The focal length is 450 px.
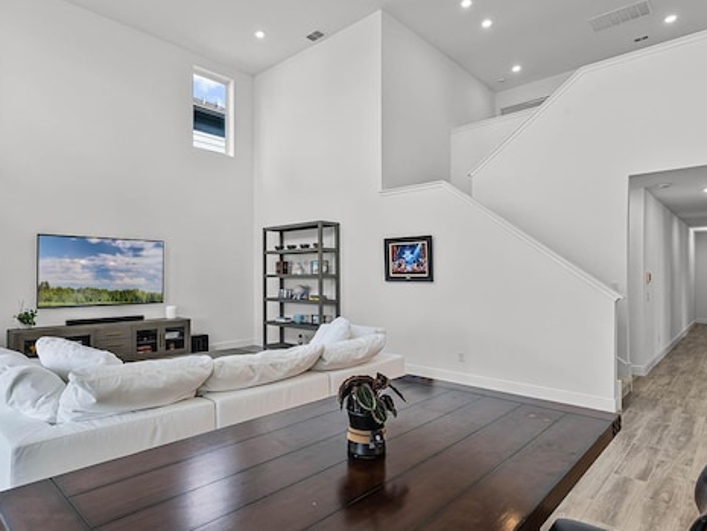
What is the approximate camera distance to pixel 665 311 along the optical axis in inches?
293

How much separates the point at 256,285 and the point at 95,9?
465 centimetres

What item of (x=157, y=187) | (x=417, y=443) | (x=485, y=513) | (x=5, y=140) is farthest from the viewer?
(x=157, y=187)

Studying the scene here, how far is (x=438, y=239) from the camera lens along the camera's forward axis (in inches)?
224

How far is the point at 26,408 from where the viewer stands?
204 cm

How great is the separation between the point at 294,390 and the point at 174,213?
497 centimetres

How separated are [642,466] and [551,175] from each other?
3423mm

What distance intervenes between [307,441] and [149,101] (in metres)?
6.46

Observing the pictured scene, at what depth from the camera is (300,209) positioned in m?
7.27

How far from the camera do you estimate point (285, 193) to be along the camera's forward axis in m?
7.48

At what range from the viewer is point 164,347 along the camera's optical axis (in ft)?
20.0

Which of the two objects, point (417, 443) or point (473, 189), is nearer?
point (417, 443)

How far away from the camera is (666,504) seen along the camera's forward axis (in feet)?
8.94

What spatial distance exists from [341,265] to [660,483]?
4517 millimetres

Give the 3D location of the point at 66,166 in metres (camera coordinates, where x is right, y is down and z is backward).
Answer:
(-3.76, -1.29, -5.60)

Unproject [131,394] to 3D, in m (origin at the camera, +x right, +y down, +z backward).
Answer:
(-1.07, 0.62, -2.07)

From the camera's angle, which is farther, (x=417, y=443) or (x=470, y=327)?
(x=470, y=327)

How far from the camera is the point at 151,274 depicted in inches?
251

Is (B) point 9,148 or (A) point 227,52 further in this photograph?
(A) point 227,52

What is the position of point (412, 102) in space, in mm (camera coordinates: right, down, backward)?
(863, -2437, -6860)

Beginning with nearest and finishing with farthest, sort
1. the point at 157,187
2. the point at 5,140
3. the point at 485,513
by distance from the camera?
1. the point at 485,513
2. the point at 5,140
3. the point at 157,187

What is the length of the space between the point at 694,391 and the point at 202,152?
24.0ft

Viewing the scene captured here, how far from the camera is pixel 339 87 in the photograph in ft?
22.1
